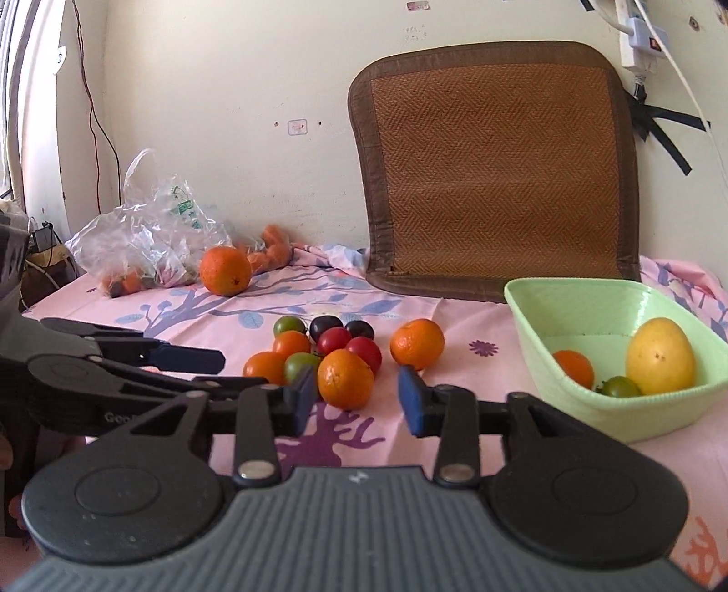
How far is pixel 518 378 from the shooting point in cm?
22.7

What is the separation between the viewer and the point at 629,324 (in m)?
0.25

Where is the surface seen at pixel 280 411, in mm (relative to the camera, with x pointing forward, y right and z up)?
(93, -22, -35)

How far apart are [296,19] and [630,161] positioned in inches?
20.57

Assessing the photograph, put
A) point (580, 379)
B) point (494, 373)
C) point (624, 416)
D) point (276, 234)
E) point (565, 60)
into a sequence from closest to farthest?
1. point (624, 416)
2. point (580, 379)
3. point (494, 373)
4. point (565, 60)
5. point (276, 234)

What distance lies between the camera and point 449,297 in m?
0.39

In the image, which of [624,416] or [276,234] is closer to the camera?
[624,416]

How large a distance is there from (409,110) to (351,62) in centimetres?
12.0

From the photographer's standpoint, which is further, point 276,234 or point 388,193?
point 276,234

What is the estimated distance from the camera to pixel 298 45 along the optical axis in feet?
1.37

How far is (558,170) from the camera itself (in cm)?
35.2

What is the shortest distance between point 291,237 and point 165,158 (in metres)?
0.34

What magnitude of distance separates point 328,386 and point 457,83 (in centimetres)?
38.7

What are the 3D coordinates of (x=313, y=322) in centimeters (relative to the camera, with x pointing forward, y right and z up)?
(28.9, -3.6, -2.6)

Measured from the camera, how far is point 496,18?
0.31m

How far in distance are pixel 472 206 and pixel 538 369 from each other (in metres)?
0.28

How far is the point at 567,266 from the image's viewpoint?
38.3 centimetres

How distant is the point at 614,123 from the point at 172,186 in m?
0.65

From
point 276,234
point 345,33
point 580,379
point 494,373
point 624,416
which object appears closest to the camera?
point 624,416

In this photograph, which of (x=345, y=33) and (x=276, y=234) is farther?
(x=276, y=234)

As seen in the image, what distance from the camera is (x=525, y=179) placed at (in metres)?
0.37

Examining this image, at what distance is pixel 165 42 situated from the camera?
477 mm

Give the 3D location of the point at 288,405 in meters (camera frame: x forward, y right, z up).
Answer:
(0.097, -0.020, -0.034)
